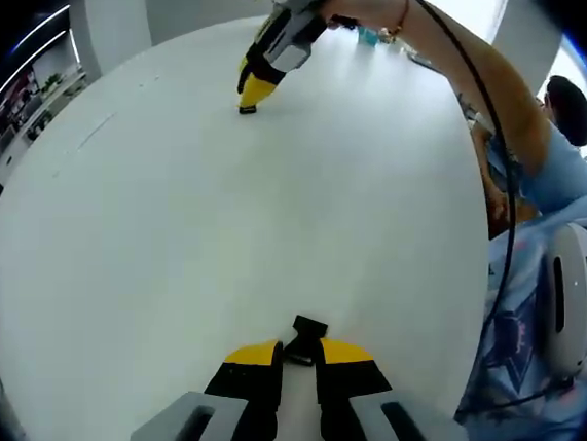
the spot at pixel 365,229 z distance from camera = 0.16 metres
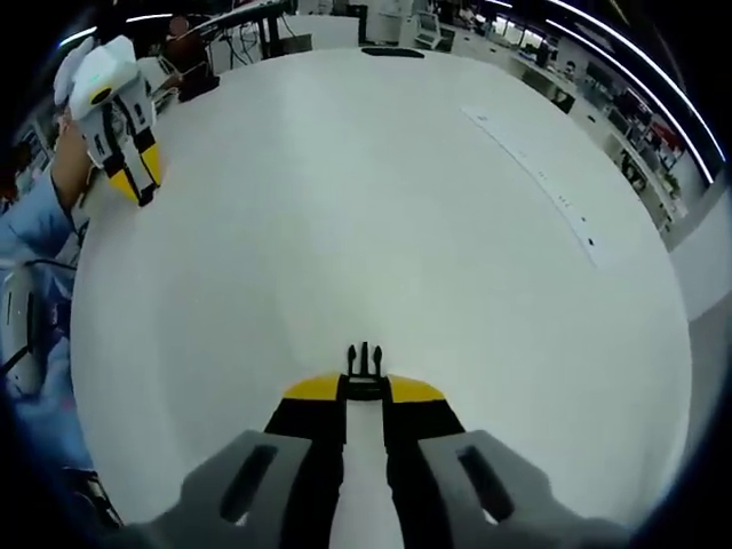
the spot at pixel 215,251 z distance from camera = 0.16 metres
